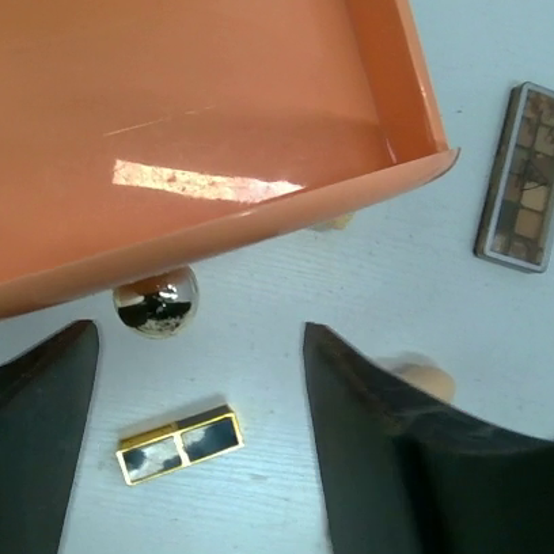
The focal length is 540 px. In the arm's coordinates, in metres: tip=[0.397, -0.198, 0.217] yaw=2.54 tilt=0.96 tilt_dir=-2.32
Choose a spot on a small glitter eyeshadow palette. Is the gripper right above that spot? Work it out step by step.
Small glitter eyeshadow palette: at (537, 140)
Where the gripper would land: (146, 318)
Error right in the picture ≈ 0.273 m
Error up in the picture ≈ 0.128 m
Picture right, in the arm's axes = (cos(yaw), sin(yaw)) = (cos(2.54), sin(2.54)) = (-0.824, 0.566)
Picture up, in the arm's axes = (-sin(yaw), cos(yaw)) = (-0.566, -0.824)
Move = error right × picture right + error up × picture up = 0.273 × (-0.824, 0.566) + 0.128 × (-0.566, -0.824) = (-0.297, 0.049) m
Target = tip + move = (0.397, -0.198) + (-0.297, 0.049) = (0.100, -0.149) m
Distance to move = √((-0.297)² + 0.049²) = 0.301 m
Lined up (within 0.02 m)? 0.301 ≥ 0.02, so no
